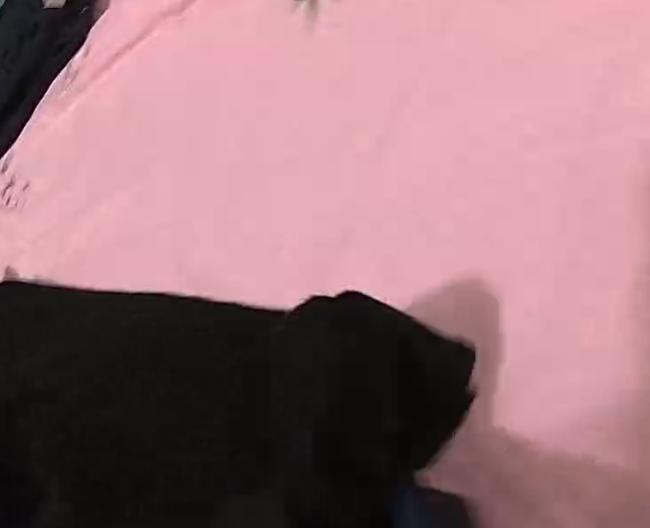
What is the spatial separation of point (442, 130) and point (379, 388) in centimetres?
9.4

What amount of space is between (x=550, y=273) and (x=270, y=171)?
12.0cm

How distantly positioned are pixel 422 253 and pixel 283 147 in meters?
0.086

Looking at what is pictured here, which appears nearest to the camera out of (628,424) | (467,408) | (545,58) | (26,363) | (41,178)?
(628,424)

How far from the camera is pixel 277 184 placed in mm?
209

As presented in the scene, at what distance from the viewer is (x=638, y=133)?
0.136 meters

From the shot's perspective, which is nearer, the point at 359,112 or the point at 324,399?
the point at 324,399

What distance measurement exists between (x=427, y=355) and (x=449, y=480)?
32mm

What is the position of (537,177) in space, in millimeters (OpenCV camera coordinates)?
(62, -26, 149)

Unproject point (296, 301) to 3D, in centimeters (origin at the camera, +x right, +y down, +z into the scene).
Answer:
(-0.9, 1.2, 17.7)

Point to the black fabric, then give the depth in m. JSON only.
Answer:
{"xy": [179, 394], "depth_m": 0.172}

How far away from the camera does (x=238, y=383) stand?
0.162 meters

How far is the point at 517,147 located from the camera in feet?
0.516

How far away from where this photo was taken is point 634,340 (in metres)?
0.114

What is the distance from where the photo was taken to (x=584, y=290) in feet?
0.417

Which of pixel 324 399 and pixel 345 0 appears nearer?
pixel 324 399

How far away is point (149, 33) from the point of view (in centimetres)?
33.4

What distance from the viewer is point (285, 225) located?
0.642ft
